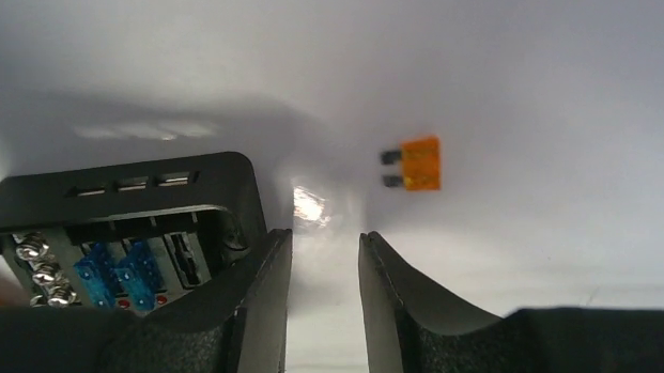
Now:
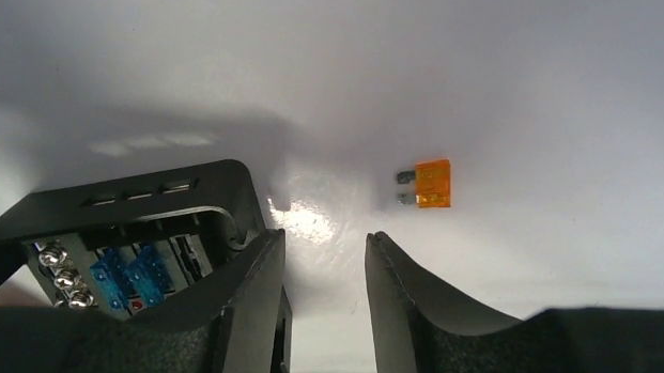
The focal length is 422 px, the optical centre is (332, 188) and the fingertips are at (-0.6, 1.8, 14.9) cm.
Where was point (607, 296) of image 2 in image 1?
[588, 287]
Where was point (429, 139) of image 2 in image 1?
[422, 117]
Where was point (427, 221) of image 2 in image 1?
[414, 204]
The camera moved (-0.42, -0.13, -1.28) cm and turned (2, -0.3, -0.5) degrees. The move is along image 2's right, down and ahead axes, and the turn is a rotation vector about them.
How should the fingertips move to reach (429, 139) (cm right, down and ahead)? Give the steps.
Same point in image 1: (422, 117)
Lens distortion: small
Corrected for the turn = (422, 117) rotated by (-2, 0.3, 0.5) degrees = (424, 133)
Disparity in y = 133 - 139 = -6 px, too small to triangulate
Depth by eye ≈ 14.7 cm
Right of the camera = (x - centre x) · depth / focal length = (429 - 332) · 14.7 / 422 = 3.4 cm
Down from the camera = (y - centre y) · depth / focal length = (139 - 188) · 14.7 / 422 = -1.7 cm
Offset = (right, down, depth) - fingertips = (3.4, -1.7, 14.7) - (-0.6, 1.8, 14.9) = (4.0, -3.5, -0.2) cm
Between the fingers? no
